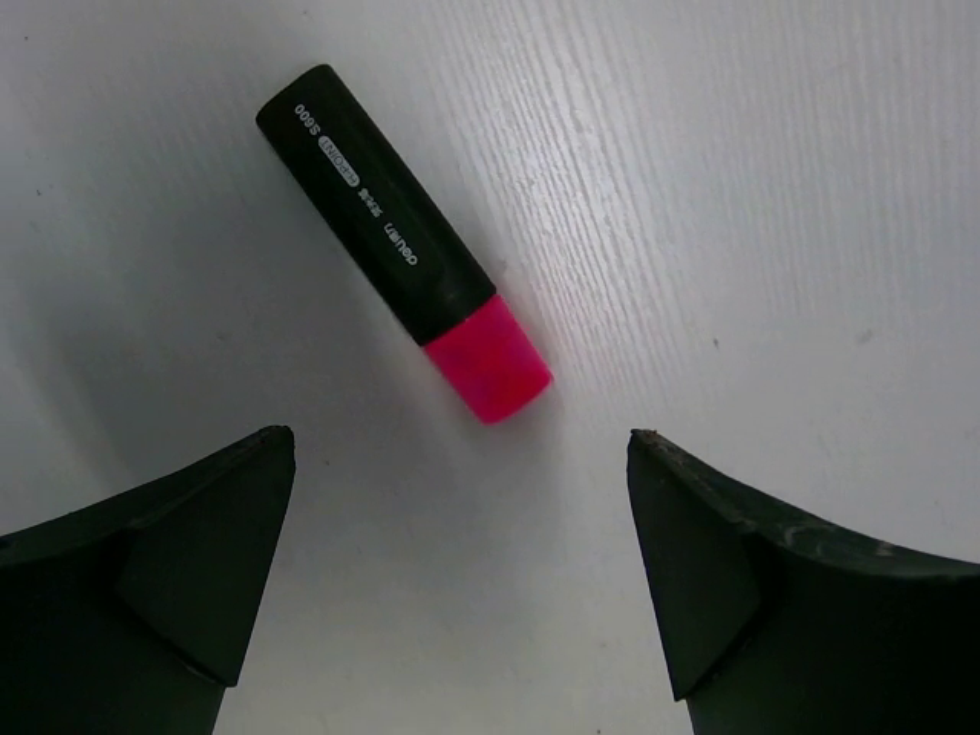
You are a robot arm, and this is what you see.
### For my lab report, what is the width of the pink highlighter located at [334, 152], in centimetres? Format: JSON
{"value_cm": 2.6}

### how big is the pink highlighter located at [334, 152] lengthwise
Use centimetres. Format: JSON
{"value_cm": 10.4}

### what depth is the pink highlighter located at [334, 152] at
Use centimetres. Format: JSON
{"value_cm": 15.1}

